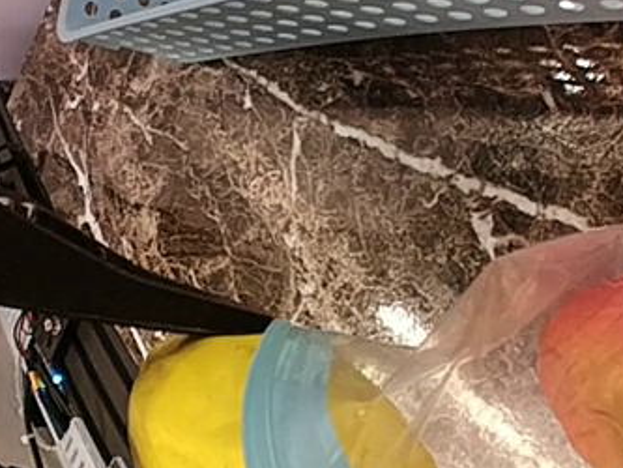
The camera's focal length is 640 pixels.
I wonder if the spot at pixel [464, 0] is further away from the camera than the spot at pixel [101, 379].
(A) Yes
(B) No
(B) No
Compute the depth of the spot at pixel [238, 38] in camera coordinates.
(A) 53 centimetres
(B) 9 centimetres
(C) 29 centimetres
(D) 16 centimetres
(C) 29 centimetres
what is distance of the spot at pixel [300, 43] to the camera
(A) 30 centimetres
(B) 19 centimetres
(A) 30 centimetres
